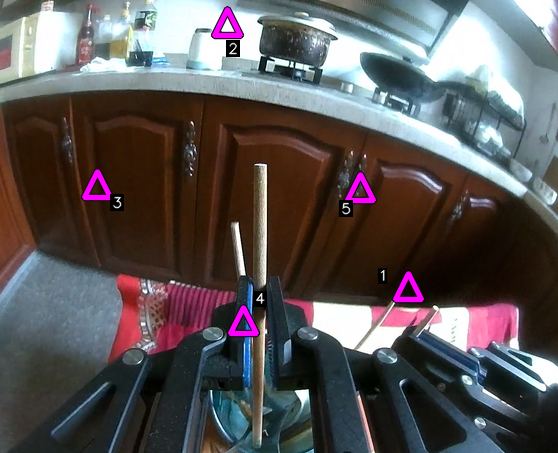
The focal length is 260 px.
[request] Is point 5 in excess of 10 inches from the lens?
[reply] Yes
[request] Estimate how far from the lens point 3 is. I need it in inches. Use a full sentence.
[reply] Judging by eye, point 3 is 25.0 inches from the camera.
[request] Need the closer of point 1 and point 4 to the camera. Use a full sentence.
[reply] Of point 1 and point 4, the lower depth value goes to point 4.
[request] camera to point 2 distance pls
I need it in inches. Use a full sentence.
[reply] Along the camera's viewing axis, point 2 is 32.0 inches out.
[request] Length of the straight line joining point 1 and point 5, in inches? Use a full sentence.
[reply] Measured point to point, point 1 and point 5 are 20.9 inches apart.
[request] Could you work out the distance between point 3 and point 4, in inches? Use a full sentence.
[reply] As the crow flies, point 3 to point 4 is 30.9 inches.
